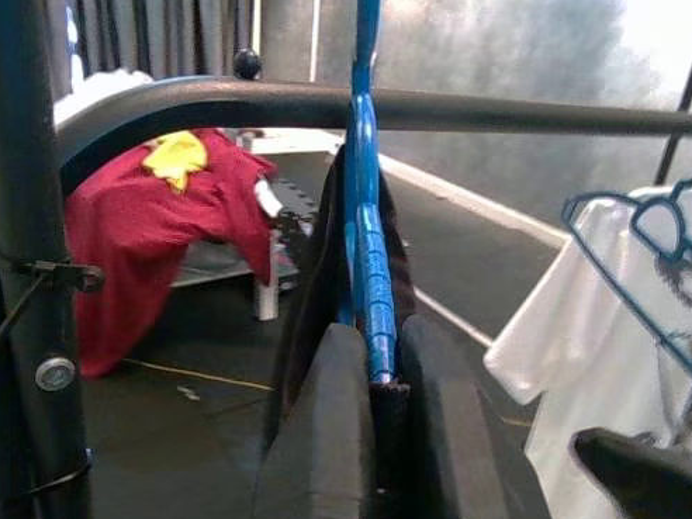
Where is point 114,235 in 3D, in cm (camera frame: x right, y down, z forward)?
(-47.4, -4.9, 115.4)

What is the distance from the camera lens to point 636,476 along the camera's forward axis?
19.8 centimetres

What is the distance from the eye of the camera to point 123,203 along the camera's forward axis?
46.92 inches

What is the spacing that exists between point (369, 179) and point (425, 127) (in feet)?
0.357

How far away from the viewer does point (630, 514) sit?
0.665 ft

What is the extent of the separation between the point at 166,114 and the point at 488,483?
15.6cm

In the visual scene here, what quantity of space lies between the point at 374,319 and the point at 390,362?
0.012 metres

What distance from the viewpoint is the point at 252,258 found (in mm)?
1287

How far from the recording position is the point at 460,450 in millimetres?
68

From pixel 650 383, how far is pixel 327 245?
61.6 cm

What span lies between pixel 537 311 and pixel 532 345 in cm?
4.5

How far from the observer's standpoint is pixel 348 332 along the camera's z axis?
9.0 cm

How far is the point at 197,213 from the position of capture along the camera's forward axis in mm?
1241

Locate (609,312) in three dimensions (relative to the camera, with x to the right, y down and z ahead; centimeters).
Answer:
(31.1, 6.3, 67.8)

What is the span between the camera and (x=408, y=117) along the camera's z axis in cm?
23.5

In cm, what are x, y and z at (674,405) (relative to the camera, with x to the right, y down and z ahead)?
(35.6, 15.9, 62.1)

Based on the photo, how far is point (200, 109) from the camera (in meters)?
0.184
